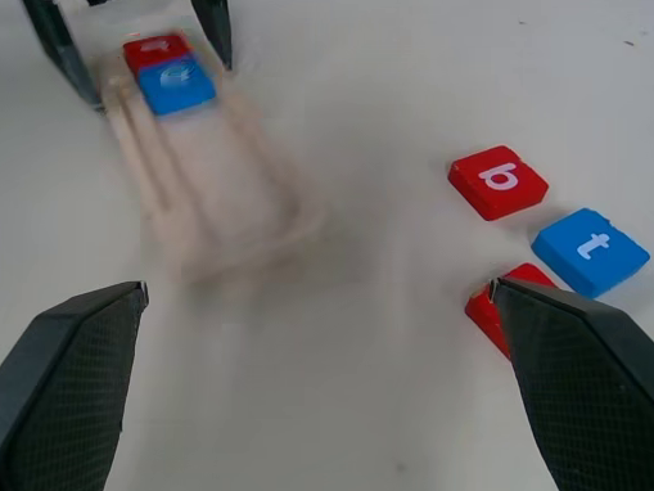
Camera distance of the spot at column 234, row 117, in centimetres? approx. 26.8cm
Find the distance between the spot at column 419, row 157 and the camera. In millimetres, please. approx. 250mm
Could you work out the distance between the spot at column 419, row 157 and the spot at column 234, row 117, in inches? approx. 3.9in
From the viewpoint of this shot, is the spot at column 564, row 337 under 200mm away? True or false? true
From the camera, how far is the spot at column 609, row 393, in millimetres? approx. 69mm
